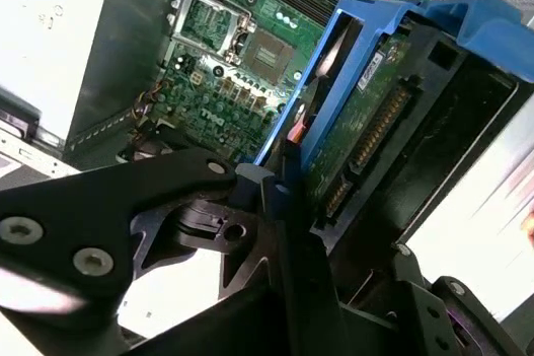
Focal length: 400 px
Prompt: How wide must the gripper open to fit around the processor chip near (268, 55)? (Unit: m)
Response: 0.043 m.

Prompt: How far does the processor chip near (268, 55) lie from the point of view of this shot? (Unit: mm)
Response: 391 mm.

